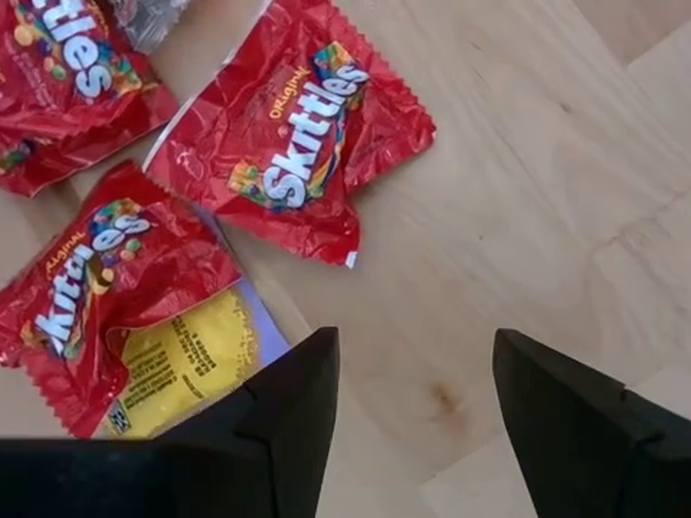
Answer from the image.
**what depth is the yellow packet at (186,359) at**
16.2 cm, roughly.

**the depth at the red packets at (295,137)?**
It's about 14.6 cm away.

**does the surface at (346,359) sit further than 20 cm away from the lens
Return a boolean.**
false

